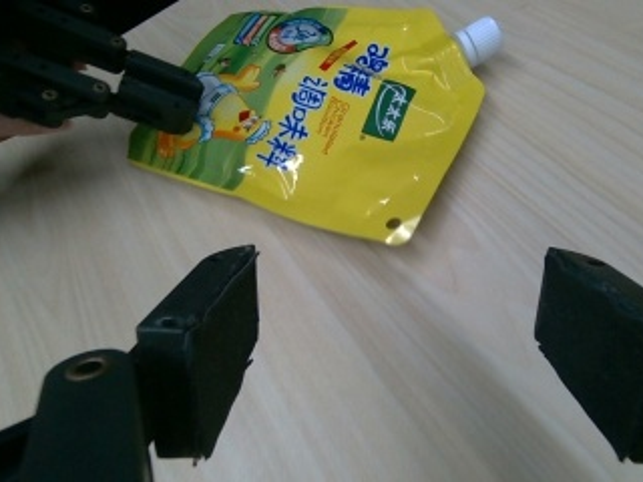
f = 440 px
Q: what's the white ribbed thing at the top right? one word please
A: cap
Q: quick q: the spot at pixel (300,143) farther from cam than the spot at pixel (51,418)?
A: Yep
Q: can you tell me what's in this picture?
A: a yellow and green pouch with a white cap and a cartoon chicken on it lies on a pale wood-grain surface, with black gripper parts around it.
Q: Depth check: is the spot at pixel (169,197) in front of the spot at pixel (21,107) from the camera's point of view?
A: Nope
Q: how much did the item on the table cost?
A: can't tell from the photo
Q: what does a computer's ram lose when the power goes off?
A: the data stored in it
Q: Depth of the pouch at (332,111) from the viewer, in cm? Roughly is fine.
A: 24
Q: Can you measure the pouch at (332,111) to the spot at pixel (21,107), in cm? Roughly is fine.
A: 15
